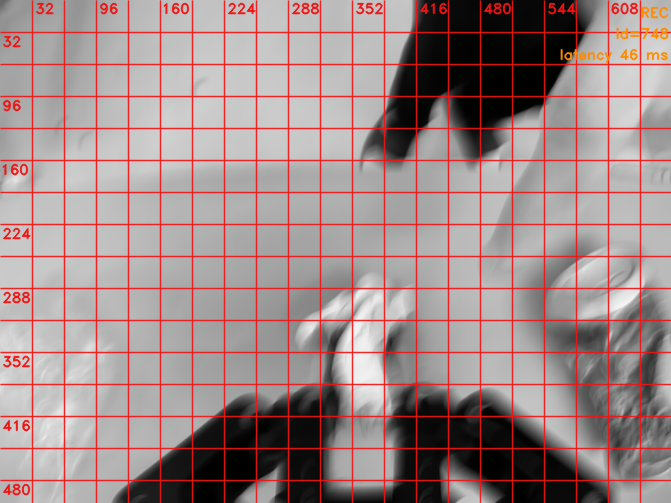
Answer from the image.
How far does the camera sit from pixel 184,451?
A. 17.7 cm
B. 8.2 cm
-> B
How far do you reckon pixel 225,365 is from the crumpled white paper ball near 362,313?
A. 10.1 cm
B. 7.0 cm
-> B
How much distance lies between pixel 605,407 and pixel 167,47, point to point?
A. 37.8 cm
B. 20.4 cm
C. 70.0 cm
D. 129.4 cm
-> D
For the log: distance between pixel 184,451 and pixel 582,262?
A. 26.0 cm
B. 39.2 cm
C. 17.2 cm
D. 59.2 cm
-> C
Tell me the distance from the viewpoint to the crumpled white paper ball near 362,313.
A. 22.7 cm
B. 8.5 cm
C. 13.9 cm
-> C
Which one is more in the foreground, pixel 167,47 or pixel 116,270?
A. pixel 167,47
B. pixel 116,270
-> B
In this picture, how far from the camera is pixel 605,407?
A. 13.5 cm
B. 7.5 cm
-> A
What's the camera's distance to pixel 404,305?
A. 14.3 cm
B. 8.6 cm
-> A
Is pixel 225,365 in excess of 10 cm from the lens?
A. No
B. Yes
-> B
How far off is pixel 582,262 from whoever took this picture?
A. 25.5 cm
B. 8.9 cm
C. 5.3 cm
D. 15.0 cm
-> D
